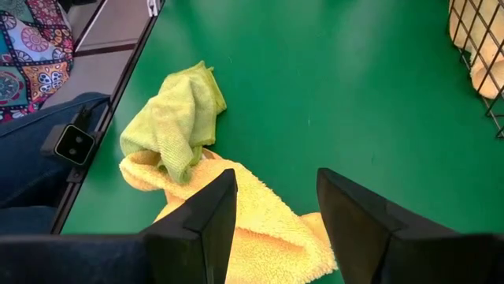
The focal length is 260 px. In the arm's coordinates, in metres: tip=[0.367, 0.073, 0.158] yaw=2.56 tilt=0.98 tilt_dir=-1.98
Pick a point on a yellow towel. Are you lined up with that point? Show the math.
Yellow towel: at (280, 248)
Going straight down, the gripper lands at: (303, 248)
Gap right in the image ≈ -0.019 m
Gap up in the image ≈ 0.001 m
Image right, in the arm's axes = (cos(yaw), sin(yaw)) = (cos(2.56), sin(2.56)) = (-0.836, 0.549)
Image up, in the arm's axes = (-sin(yaw), cos(yaw)) = (-0.549, -0.836)
Move = gap right · image right + gap up · image up = -0.019 · (-0.836, 0.549) + 0.001 · (-0.549, -0.836) = (0.015, -0.011) m
Target = tip + move = (0.367, 0.073) + (0.015, -0.011) = (0.382, 0.062) m
Length of the move = √(0.015² + (-0.011)²) = 0.019 m
Lined up (within 0.02 m)? 0.019 < 0.02, so yes
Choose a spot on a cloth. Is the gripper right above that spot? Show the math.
Cloth: at (170, 129)
Going straight down, the gripper lands at: (303, 248)
Gap right in the image ≈ -0.110 m
Gap up in the image ≈ 0.102 m
Image right, in the arm's axes = (cos(yaw), sin(yaw)) = (cos(2.56), sin(2.56)) = (-0.836, 0.549)
Image up, in the arm's axes = (-sin(yaw), cos(yaw)) = (-0.549, -0.836)
Move = gap right · image right + gap up · image up = -0.110 · (-0.836, 0.549) + 0.102 · (-0.549, -0.836) = (0.036, -0.146) m
Target = tip + move = (0.367, 0.073) + (0.036, -0.146) = (0.403, -0.073) m
Length of the move = √(0.036² + (-0.146)²) = 0.150 m
Lined up (within 0.02 m)? 0.150 ≥ 0.02, so no
